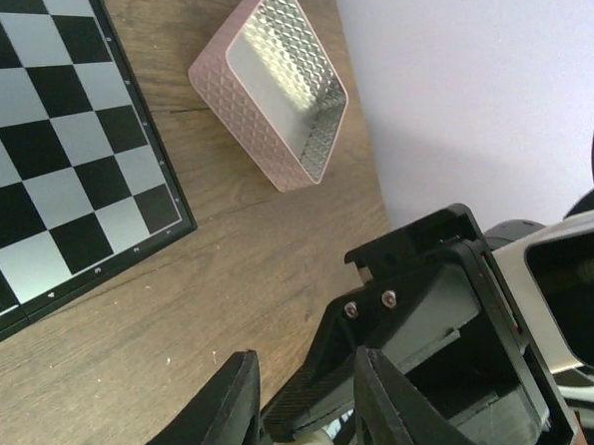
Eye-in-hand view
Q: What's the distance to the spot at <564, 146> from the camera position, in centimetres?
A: 59.7 centimetres
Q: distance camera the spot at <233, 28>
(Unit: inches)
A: 14.9 inches
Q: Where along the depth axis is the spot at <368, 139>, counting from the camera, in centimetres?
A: 69.6 centimetres
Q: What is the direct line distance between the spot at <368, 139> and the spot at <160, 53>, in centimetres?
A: 42.8 centimetres
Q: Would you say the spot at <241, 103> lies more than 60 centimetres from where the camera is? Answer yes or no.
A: no
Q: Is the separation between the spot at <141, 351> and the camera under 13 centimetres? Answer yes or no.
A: no
